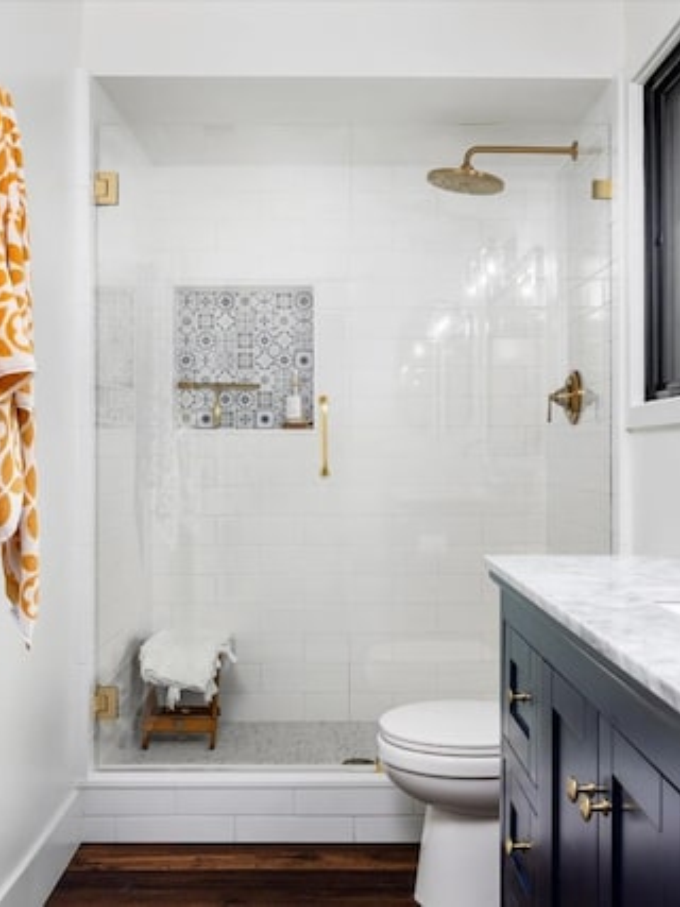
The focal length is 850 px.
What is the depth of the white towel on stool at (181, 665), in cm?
272.3
